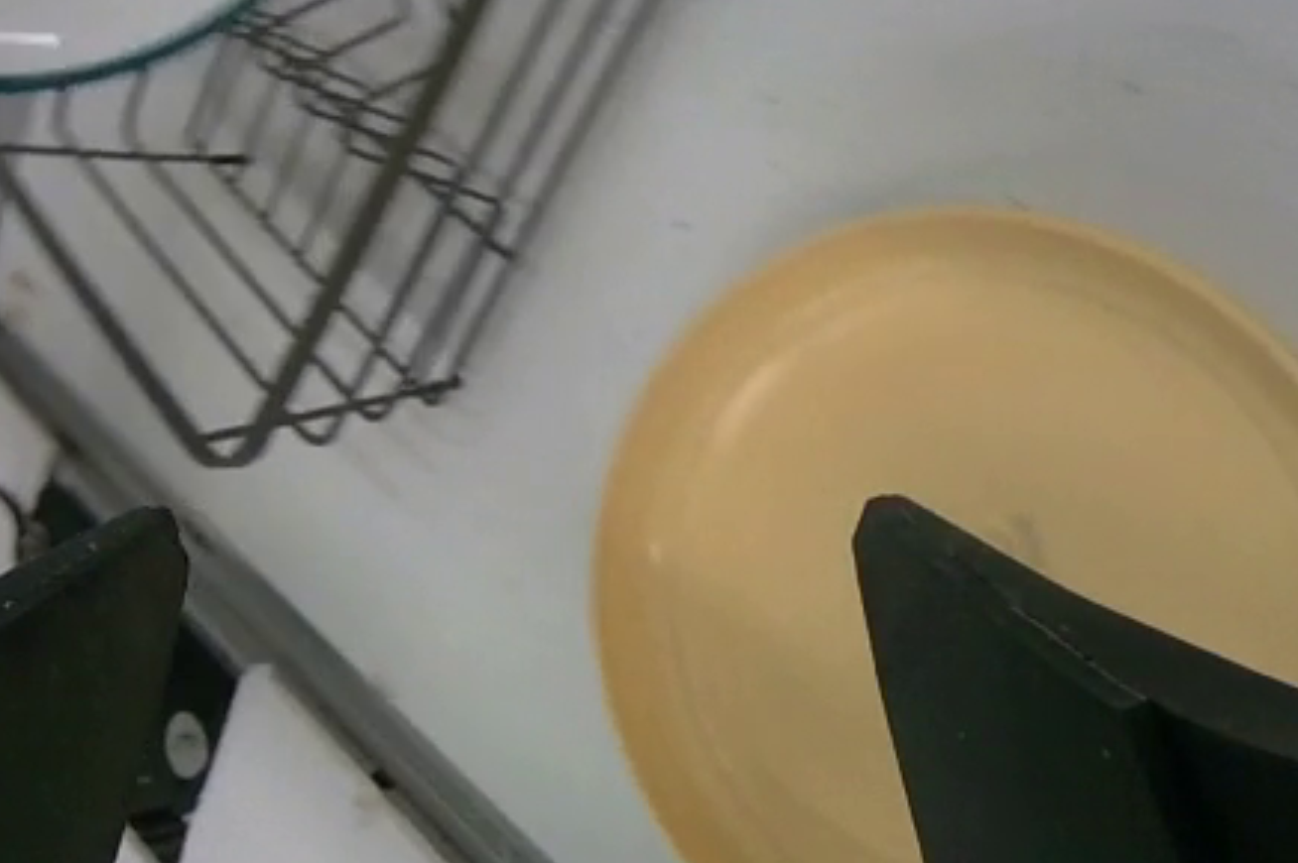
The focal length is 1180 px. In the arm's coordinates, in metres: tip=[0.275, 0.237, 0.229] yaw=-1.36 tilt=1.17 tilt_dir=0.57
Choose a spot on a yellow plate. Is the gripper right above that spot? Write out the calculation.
Yellow plate: at (1001, 412)
Where the gripper would land: (1048, 543)
Error right in the picture ≈ -0.006 m
Error up in the picture ≈ 0.034 m
Picture right, in the arm's axes = (cos(yaw), sin(yaw)) = (cos(-1.36), sin(-1.36)) = (0.209, -0.978)
Picture up, in the arm's axes = (-sin(yaw), cos(yaw)) = (0.978, 0.209)
Move = error right × picture right + error up × picture up = -0.006 × (0.209, -0.978) + 0.034 × (0.978, 0.209) = (0.032, 0.013) m
Target = tip + move = (0.275, 0.237) + (0.032, 0.013) = (0.307, 0.250) m
Length of the move = √(0.032² + 0.013²) = 0.035 m
Lined up (within 0.02 m)? 0.035 ≥ 0.02, so no
